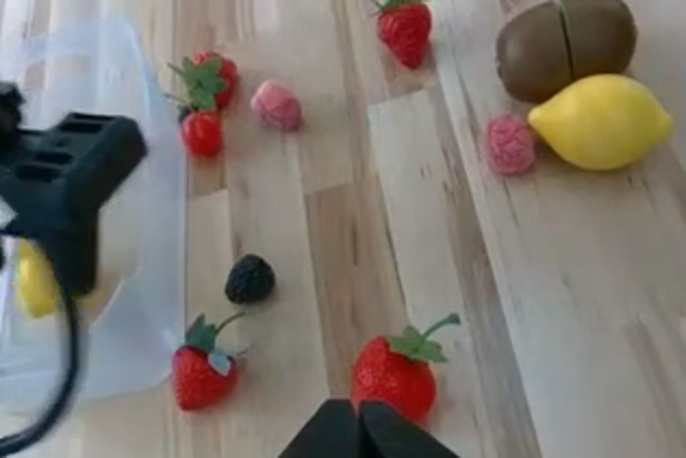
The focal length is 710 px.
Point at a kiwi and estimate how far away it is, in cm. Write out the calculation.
Location: (565, 40)
Edge pixels: (549, 2), (578, 79)
Apparent size = sqrt((578 - 549)**2 + (79 - 2)**2) = 82 px
Real size ~ 3.9 cm
Distance from the camera = focal length * real size / apparent size = 710 * 3.9 / 82 = 33.8 cm
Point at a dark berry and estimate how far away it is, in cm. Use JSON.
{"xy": [250, 274], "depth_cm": 34.9}
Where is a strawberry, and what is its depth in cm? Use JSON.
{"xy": [407, 16], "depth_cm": 38.1}
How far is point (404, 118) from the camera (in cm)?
38.2
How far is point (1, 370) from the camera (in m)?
0.390
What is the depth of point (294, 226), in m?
0.373
